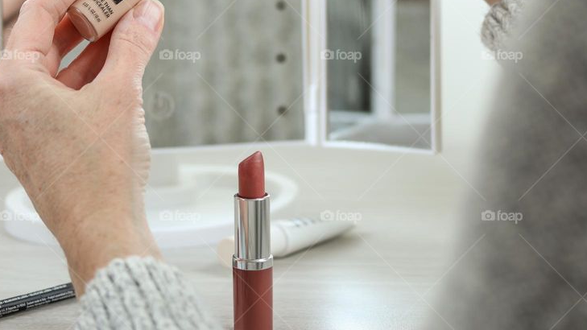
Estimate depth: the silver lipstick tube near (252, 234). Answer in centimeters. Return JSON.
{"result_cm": 48.4}
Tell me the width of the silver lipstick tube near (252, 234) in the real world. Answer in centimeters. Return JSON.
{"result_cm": 1.5}
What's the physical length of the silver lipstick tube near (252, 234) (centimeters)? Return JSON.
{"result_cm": 2.9}
